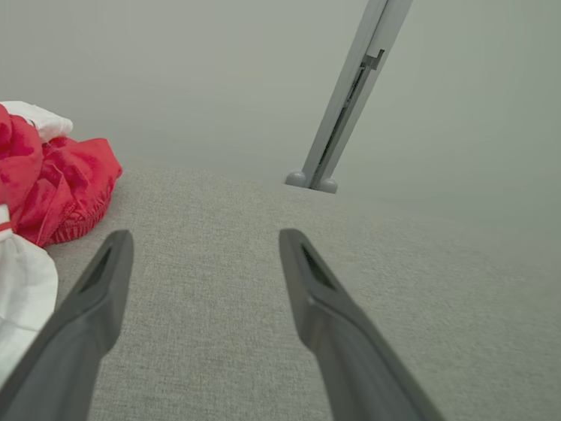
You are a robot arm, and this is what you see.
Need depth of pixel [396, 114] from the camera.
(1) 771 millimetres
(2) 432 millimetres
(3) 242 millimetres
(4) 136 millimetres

(1)

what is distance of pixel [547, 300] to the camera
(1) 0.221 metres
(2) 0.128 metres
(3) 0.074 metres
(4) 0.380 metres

(4)

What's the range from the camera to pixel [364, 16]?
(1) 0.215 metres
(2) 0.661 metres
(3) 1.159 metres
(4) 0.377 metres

(2)

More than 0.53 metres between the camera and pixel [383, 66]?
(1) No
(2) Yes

(2)

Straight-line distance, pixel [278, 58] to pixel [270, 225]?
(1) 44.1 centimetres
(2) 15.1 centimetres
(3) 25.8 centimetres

(1)

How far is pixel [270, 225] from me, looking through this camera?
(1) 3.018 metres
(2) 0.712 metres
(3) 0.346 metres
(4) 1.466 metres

(3)

